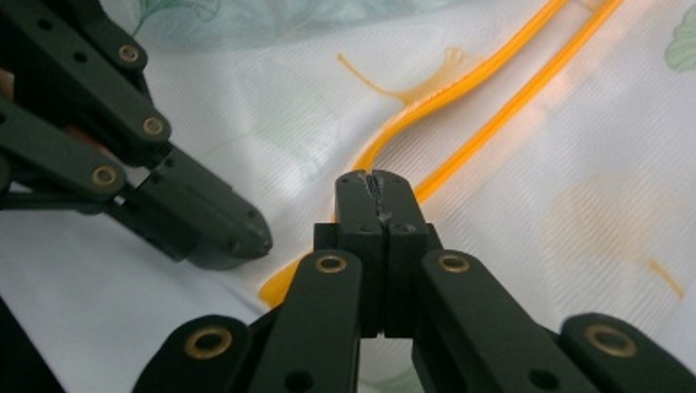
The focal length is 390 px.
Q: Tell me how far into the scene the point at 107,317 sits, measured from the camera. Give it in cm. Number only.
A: 12.6
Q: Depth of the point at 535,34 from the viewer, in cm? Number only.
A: 16.4
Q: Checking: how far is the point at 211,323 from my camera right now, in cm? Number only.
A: 5.9
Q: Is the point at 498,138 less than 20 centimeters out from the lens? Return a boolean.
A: True
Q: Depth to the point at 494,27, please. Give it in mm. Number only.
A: 165
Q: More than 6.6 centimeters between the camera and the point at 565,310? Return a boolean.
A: True
